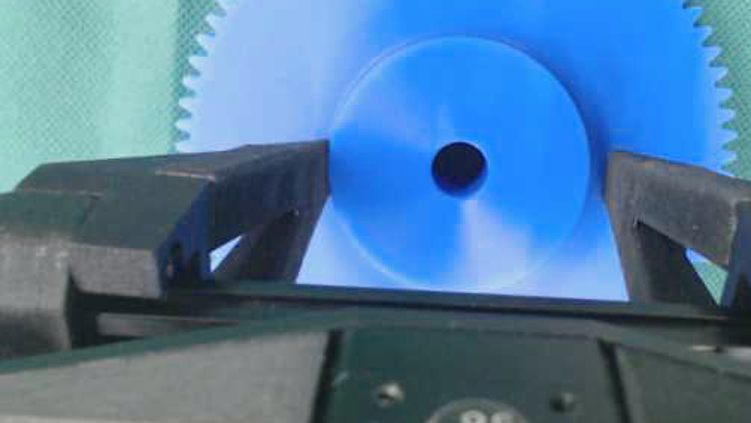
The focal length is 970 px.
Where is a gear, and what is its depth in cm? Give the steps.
Position in the image: (475, 38)
Endpoints: (193, 65), (728, 92)
Size in the image = √((728 − 193)² + (92 − 65)²) = 536 px
Actual size ≈ 10.9 cm
Distance from the camera = focal length × actual size / size in the image = 970 × 10.9 / 536 = 19.7 cm
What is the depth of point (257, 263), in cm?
16.6
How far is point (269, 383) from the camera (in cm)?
9.1
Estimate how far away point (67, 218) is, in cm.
11.9
